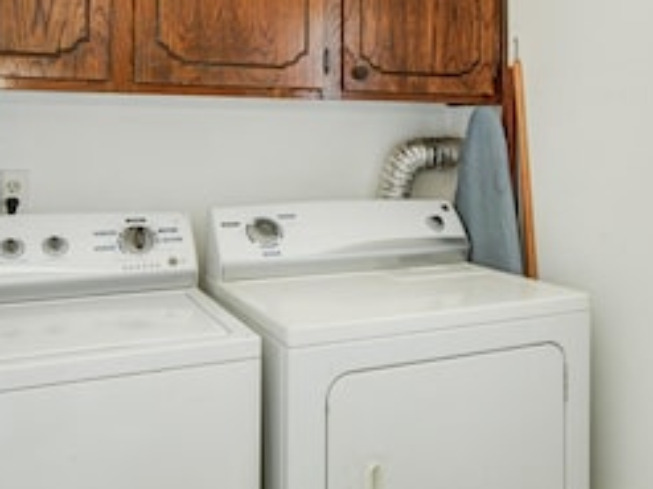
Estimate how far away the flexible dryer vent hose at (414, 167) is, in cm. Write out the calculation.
Opposite edges: (375, 192), (463, 139)
True span ≈ 32.4 cm
Span in the image = √((463 − 375)² + (192 − 139)²) = 103 px
Focal length ≈ 710 px
Distance from the camera = focal length × true span / span in the image = 710 × 32.4 / 103 = 223.3 cm
